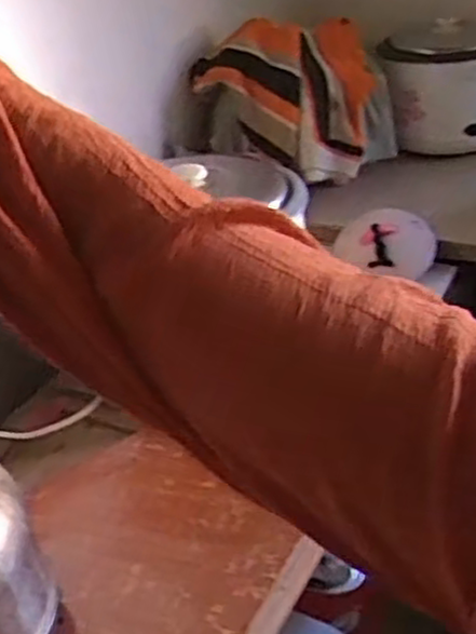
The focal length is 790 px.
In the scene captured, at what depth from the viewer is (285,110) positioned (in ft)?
4.515

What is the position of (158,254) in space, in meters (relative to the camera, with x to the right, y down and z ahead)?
(-0.027, -0.021, 0.262)

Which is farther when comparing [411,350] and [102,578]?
[102,578]

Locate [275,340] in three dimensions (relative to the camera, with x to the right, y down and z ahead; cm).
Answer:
(1.2, 0.7, 24.6)

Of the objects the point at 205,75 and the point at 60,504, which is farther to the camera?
the point at 205,75

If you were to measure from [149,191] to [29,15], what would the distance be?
3.939 ft

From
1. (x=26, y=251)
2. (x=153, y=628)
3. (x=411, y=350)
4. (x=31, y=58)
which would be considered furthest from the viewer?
(x=31, y=58)

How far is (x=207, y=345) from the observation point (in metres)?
0.256

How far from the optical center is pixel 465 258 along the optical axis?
127.9 cm

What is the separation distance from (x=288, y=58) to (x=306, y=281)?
3.951 ft

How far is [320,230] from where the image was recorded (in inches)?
55.13

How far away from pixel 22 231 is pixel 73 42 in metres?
1.263

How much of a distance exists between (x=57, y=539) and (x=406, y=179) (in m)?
0.922

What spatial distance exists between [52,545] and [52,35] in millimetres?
910

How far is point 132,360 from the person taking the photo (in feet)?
0.897

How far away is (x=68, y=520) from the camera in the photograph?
3.076 ft

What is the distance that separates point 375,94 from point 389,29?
42.8cm

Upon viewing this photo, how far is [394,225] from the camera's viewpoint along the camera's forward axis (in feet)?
4.223

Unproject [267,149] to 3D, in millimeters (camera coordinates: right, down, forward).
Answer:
(54, -308, 1431)

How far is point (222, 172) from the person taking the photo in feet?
3.566

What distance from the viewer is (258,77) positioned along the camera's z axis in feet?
4.440

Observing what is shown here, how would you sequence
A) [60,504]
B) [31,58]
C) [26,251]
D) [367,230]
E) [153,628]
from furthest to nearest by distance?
[31,58], [367,230], [60,504], [153,628], [26,251]

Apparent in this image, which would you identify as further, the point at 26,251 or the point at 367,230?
the point at 367,230
